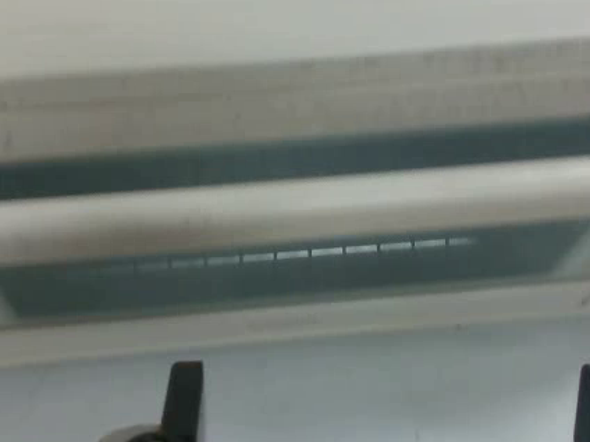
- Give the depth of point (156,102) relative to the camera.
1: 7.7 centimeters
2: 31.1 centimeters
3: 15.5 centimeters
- 2
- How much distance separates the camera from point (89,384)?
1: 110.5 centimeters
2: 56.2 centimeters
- 2
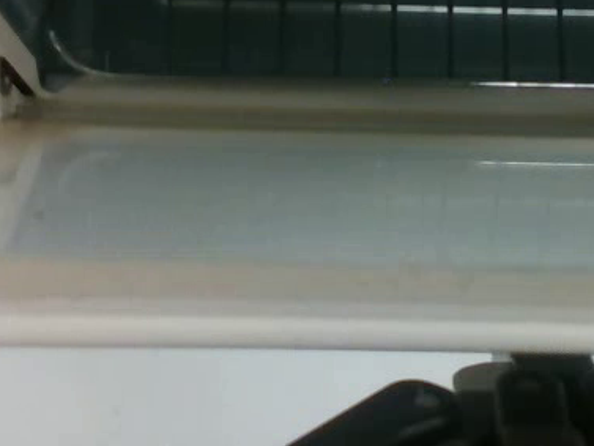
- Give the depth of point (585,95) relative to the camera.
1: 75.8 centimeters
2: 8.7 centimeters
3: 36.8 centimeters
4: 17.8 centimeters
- 3
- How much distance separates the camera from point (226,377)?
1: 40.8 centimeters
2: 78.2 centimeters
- 1
